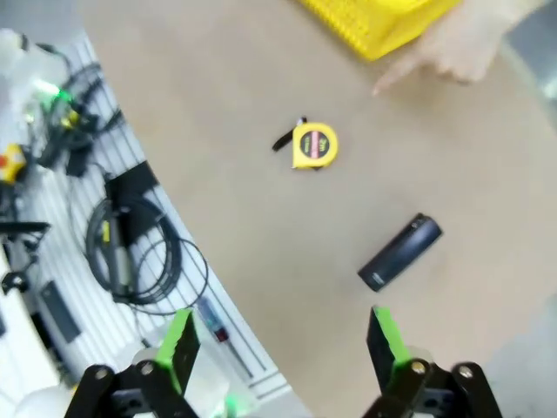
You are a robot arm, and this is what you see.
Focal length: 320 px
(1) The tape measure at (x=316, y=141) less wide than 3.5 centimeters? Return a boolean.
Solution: false
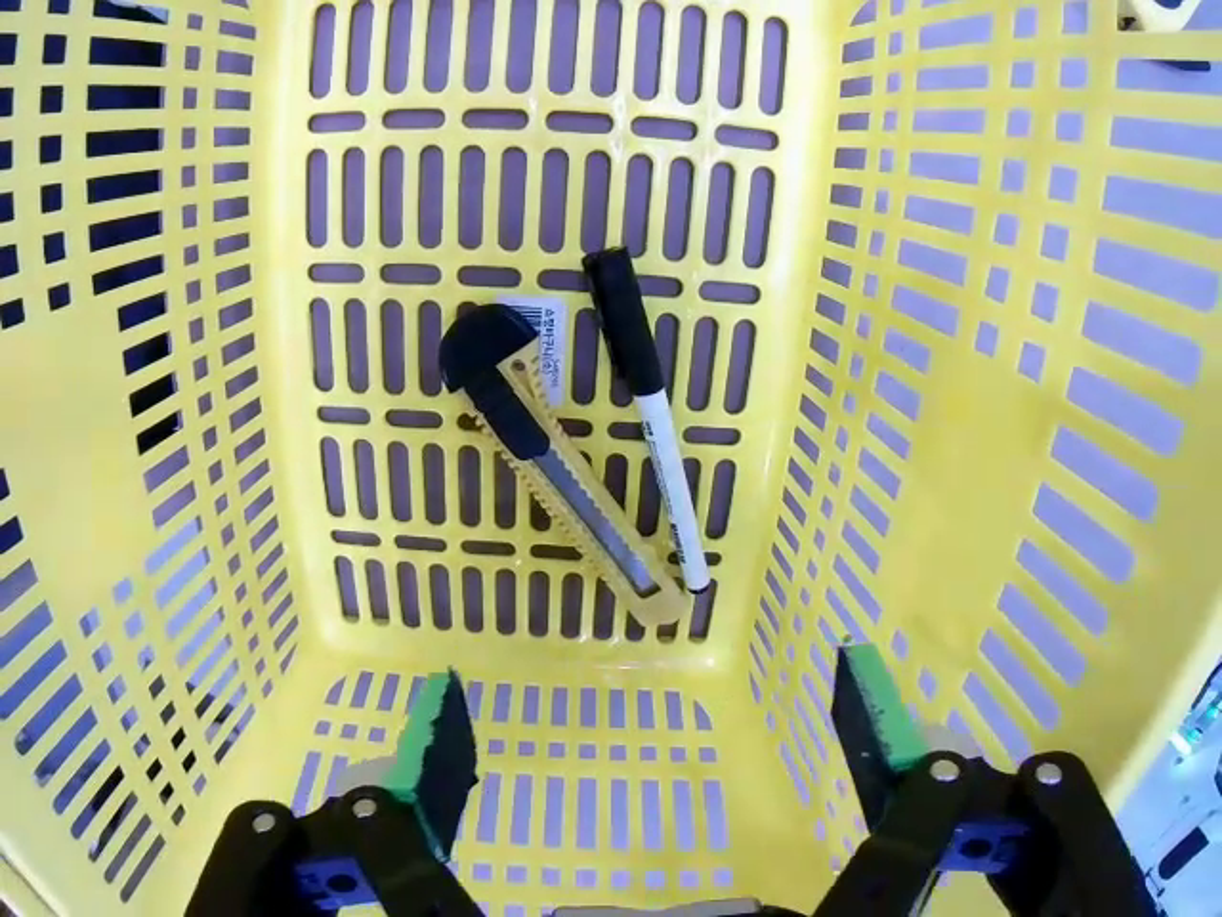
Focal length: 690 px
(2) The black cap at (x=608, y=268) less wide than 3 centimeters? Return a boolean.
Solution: true
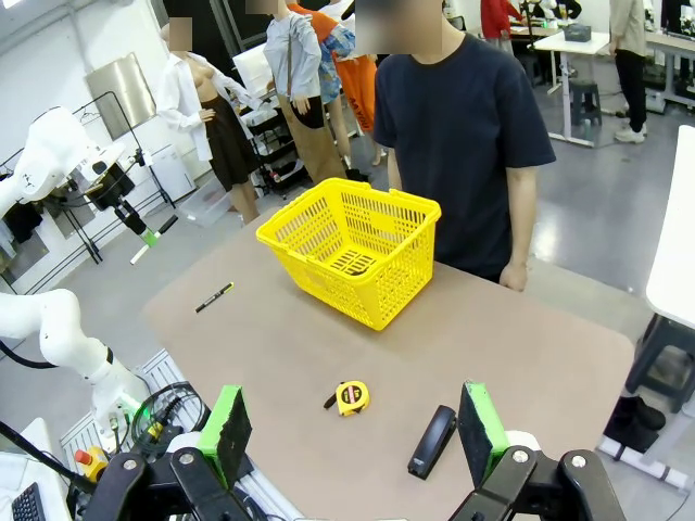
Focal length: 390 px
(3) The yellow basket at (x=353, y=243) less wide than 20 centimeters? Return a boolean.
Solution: false
